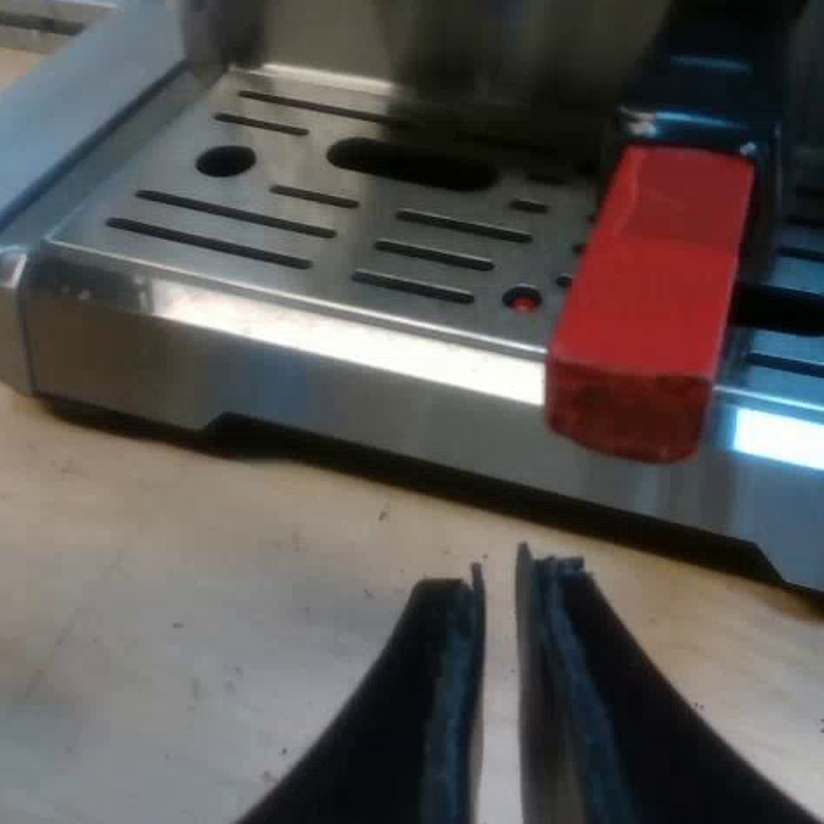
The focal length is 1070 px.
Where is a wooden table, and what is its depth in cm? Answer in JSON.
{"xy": [179, 569], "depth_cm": 29.8}
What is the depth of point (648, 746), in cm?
7.9
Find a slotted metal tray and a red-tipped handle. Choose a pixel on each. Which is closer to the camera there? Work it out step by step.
Slotted metal tray: pixel (317, 237), depth ≈ 31.4 cm
Red-tipped handle: pixel (653, 298), depth ≈ 14.0 cm
Comparison: 14.0 < 31.4
Closer to the camera: red-tipped handle
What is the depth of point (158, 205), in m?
0.325
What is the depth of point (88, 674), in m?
0.275
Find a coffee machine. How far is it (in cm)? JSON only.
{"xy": [439, 403], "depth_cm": 27.8}
